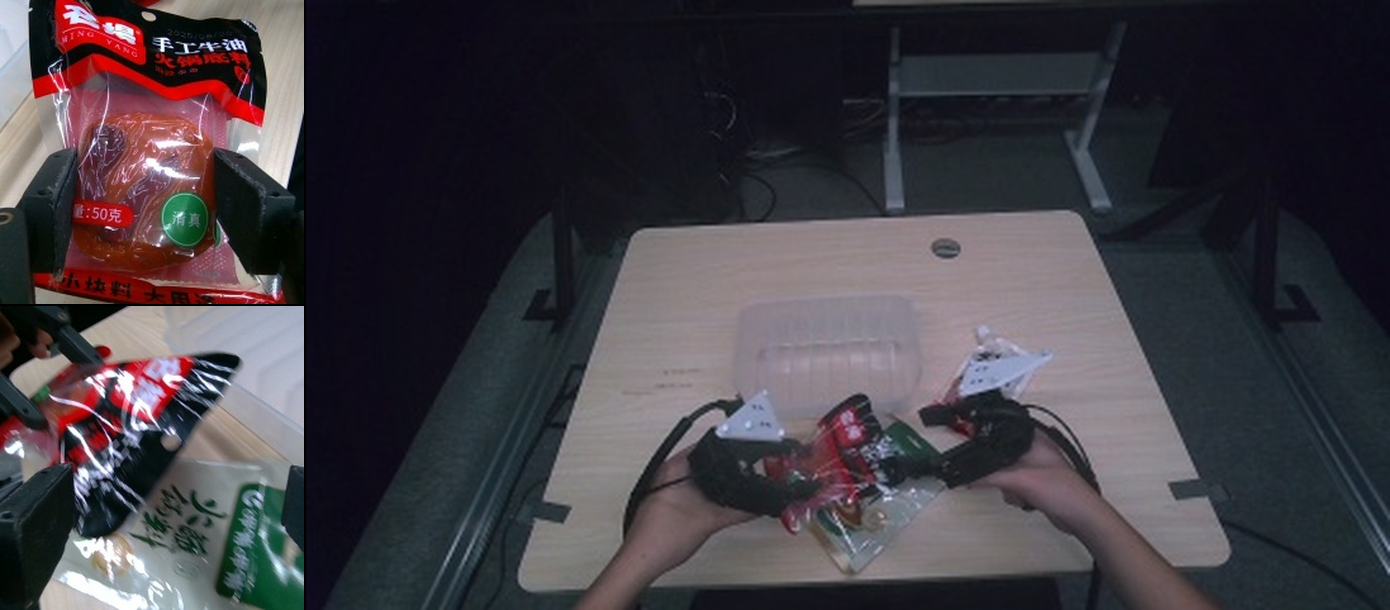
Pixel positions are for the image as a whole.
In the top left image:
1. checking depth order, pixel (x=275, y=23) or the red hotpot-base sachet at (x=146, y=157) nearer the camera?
The red hotpot-base sachet at (x=146, y=157).
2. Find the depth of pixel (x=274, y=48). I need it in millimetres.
Roughly 271 millimetres.
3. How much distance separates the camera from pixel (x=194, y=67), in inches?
Roughly 4.3 inches.
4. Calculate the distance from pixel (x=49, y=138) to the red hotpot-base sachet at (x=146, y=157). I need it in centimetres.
Roughly 3.9 centimetres.
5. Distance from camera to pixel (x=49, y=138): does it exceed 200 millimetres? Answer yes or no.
No.
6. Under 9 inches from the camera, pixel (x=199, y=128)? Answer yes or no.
Yes.
